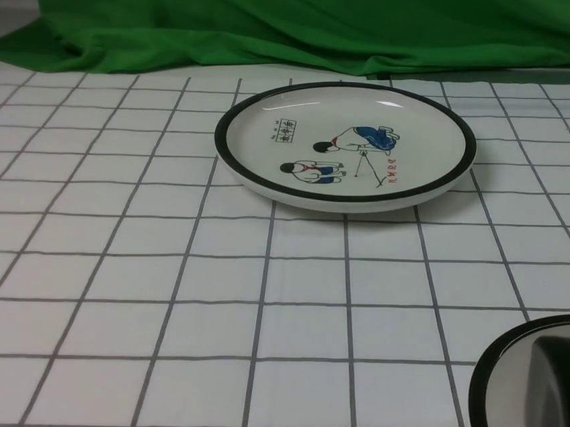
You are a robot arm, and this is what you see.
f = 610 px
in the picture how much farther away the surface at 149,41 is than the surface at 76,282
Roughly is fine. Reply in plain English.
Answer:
About 260 millimeters further away.
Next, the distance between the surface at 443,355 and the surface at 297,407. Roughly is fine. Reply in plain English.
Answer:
About 78 millimeters, straight-line.
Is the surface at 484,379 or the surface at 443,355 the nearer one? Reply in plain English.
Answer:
Closer: the surface at 484,379
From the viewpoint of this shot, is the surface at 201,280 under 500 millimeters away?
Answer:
yes
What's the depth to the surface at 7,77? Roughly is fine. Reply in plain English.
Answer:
Around 603 millimeters.
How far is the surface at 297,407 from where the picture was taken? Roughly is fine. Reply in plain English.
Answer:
I'd estimate 273 millimeters.
